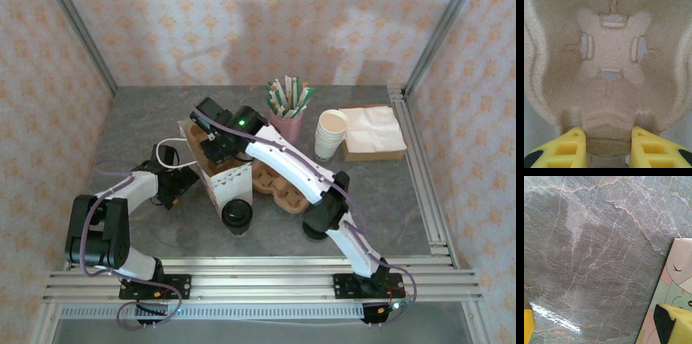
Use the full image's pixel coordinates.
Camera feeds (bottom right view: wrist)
How much do the fingers need to go left or right to get in line with the paper bag at (684, 277)? 7 centimetres to the right, roughly.
From the end effector's own viewpoint, up or down to point at the paper bag at (684, 277)? Move up in the image.
